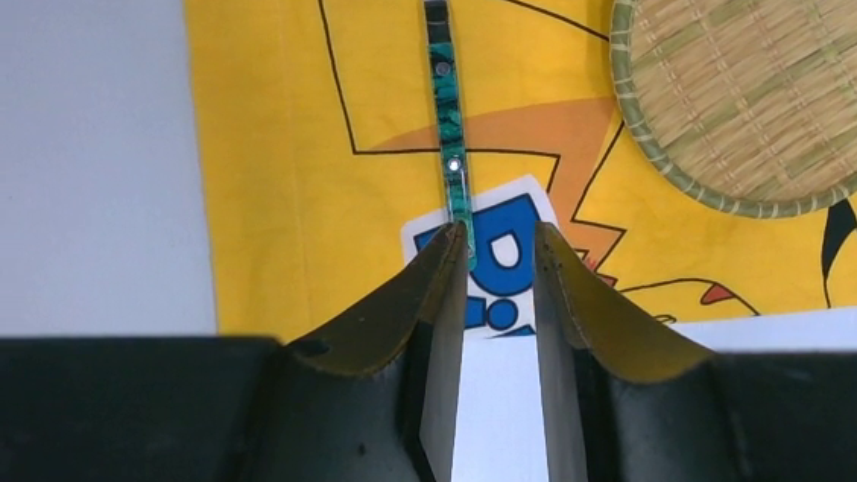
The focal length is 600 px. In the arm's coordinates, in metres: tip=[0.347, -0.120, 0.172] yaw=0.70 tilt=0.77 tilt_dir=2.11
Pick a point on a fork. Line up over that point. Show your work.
Fork: pixel (442, 84)
Going straight down, the gripper lands at: (456, 166)
Error right in the image ≈ -0.007 m
Error up in the image ≈ 0.040 m
Image right, in the arm's axes = (cos(yaw), sin(yaw)) = (cos(0.70), sin(0.70)) = (0.765, 0.644)
Image up, in the arm's axes = (-sin(yaw), cos(yaw)) = (-0.644, 0.765)
Move = error right · image right + error up · image up = -0.007 · (0.765, 0.644) + 0.040 · (-0.644, 0.765) = (-0.031, 0.026) m
Target = tip + move = (0.347, -0.120) + (-0.031, 0.026) = (0.316, -0.094) m
Length of the move = √((-0.031)² + 0.026²) = 0.040 m
Lined up already (within 0.02 m)? 0.040 ≥ 0.02, so no
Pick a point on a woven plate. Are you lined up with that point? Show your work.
Woven plate: pixel (778, 31)
Going straight down, the gripper lands at: (456, 166)
Error right in the image ≈ 0.165 m
Error up in the image ≈ 0.066 m
Image right, in the arm's axes = (cos(yaw), sin(yaw)) = (cos(0.70), sin(0.70)) = (0.765, 0.644)
Image up, in the arm's axes = (-sin(yaw), cos(yaw)) = (-0.644, 0.765)
Move = error right · image right + error up · image up = 0.165 · (0.765, 0.644) + 0.066 · (-0.644, 0.765) = (0.084, 0.157) m
Target = tip + move = (0.347, -0.120) + (0.084, 0.157) = (0.431, 0.037) m
Length of the move = √(0.084² + 0.157²) = 0.178 m
Lined up (within 0.02 m)? 0.178 ≥ 0.02, so no
